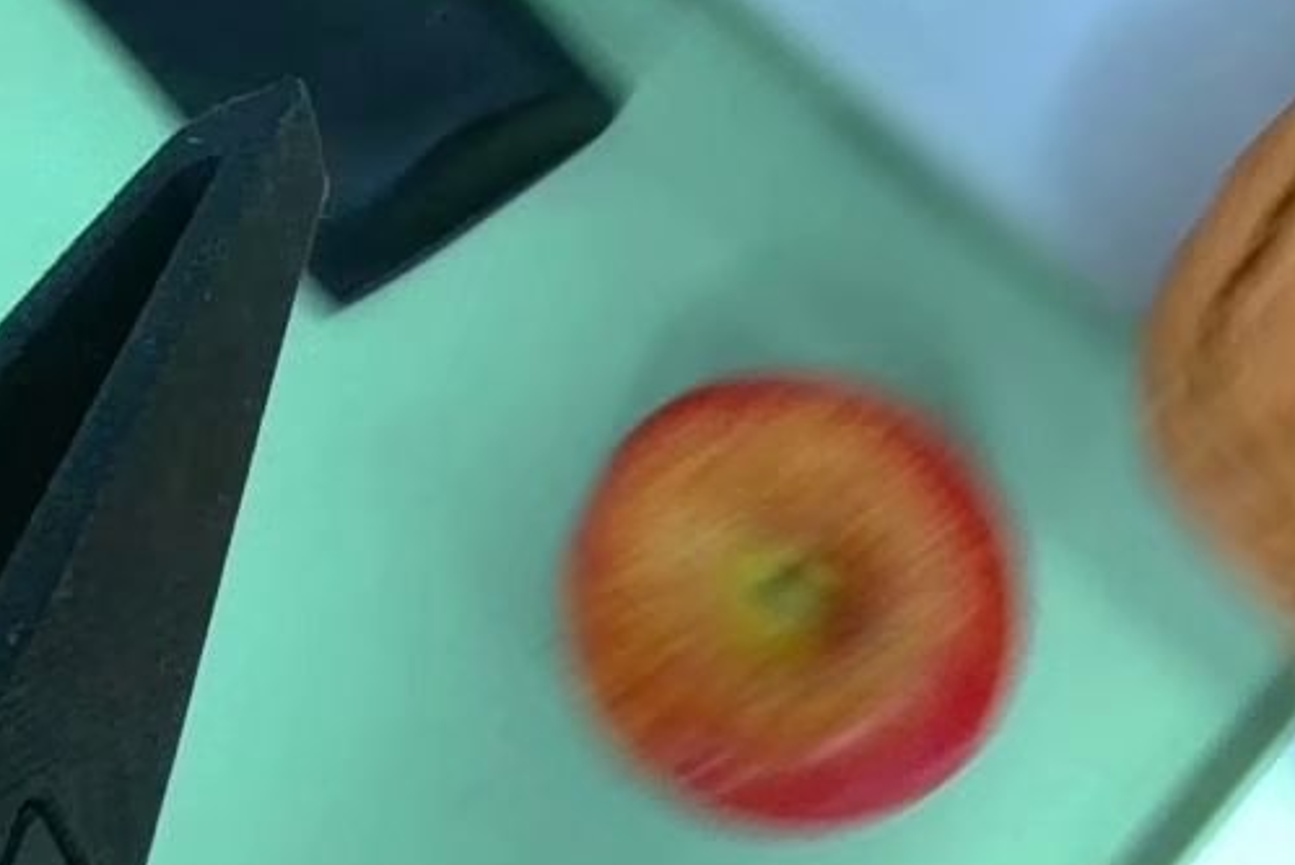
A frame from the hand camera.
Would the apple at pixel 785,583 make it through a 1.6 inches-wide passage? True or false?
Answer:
false
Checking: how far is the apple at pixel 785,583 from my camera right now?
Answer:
10.4 inches
